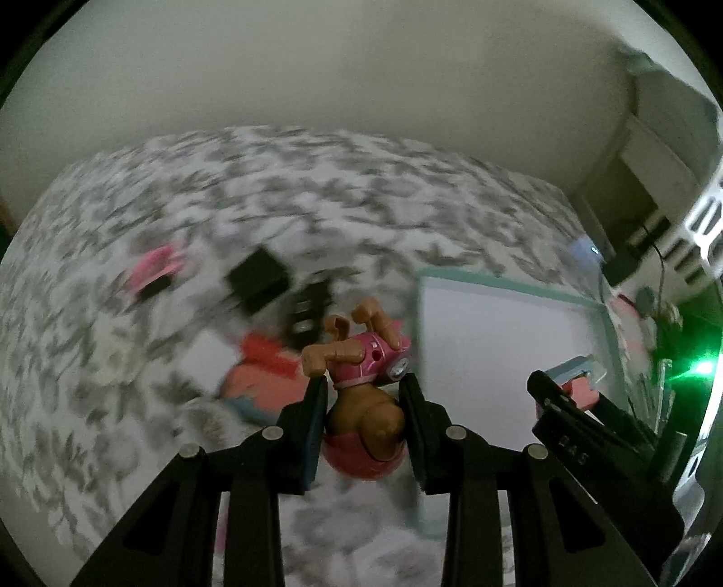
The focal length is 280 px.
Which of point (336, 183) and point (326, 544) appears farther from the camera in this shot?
point (336, 183)

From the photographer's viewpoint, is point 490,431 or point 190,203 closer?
point 490,431

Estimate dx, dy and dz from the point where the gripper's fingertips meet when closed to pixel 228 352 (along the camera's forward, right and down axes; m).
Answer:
(0.065, -0.101, -0.002)

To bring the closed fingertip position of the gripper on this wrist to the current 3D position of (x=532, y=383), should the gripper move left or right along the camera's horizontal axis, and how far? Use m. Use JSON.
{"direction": "right", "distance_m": 0.125}

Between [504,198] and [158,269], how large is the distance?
493 millimetres

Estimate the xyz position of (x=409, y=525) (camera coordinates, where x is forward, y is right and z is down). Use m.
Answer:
(0.172, 0.039, 0.174)

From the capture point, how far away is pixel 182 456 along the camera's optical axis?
6.1 cm

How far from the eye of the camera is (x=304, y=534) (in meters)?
0.160

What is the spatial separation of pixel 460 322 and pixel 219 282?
0.242 meters

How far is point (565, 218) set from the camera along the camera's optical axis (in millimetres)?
408

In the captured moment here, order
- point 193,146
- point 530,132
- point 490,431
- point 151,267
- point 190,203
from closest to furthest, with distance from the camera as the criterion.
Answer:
point 490,431, point 151,267, point 190,203, point 193,146, point 530,132

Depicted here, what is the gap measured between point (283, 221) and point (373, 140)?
253mm

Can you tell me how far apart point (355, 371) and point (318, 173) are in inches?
12.53

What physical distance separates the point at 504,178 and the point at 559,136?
20.6cm

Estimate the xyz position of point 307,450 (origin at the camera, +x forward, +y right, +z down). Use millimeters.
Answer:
(75, -16, 42)

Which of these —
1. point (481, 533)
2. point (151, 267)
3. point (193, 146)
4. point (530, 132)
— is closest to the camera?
point (481, 533)

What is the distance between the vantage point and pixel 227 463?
0.066m

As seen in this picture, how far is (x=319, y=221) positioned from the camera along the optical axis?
28.4 centimetres

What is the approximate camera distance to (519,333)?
0.267m

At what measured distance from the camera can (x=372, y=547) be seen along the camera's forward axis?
0.525 ft

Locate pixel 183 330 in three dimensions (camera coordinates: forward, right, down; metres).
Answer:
(0.221, -0.165, 0.019)

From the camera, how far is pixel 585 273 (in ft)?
1.128

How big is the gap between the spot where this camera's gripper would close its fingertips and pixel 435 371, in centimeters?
12.6

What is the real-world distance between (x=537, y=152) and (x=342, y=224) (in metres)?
0.494

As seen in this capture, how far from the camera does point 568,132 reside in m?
0.377

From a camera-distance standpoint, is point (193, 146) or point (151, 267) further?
point (193, 146)

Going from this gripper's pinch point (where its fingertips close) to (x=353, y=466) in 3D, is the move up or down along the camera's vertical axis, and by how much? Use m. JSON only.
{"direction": "down", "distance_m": 0.026}
